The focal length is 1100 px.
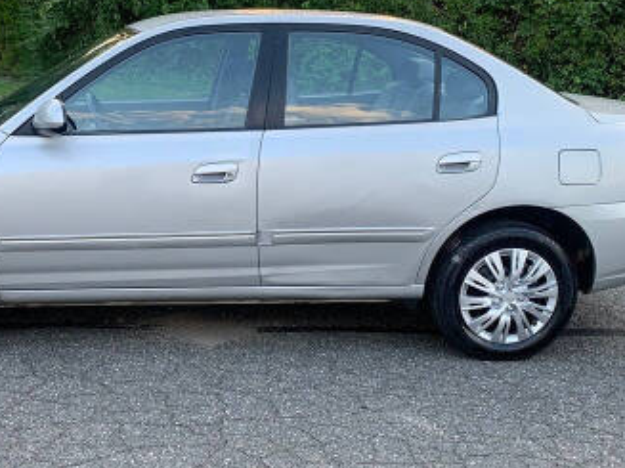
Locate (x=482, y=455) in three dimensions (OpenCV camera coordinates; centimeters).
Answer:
(65, 85, 431)

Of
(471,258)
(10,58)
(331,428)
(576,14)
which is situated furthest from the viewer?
(10,58)

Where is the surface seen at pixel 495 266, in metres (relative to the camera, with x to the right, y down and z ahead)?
(0.86, 0.15, 5.32)

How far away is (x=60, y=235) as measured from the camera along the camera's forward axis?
4.98 meters

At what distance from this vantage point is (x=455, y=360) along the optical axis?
539 centimetres

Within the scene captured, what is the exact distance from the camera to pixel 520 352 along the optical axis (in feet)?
17.6

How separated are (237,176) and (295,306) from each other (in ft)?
4.39

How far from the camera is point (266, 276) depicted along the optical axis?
5230mm

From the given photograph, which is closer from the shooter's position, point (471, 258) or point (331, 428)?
point (331, 428)

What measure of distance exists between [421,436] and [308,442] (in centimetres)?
46

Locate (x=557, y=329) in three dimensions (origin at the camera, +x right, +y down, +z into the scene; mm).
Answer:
(1160, 455, 5393)

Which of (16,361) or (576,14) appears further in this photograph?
(576,14)

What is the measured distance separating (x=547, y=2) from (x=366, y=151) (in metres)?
10.1

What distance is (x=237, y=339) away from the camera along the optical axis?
18.2 feet

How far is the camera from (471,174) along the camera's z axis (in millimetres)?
5241

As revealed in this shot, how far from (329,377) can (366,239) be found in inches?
26.7

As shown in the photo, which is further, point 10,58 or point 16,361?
point 10,58

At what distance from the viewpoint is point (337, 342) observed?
5557mm

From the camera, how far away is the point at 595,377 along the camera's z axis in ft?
17.3

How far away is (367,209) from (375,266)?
296 millimetres

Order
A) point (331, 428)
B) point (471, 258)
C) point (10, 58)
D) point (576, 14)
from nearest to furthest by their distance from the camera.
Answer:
point (331, 428), point (471, 258), point (576, 14), point (10, 58)

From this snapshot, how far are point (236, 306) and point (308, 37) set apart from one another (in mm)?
1634

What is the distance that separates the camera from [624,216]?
542 cm
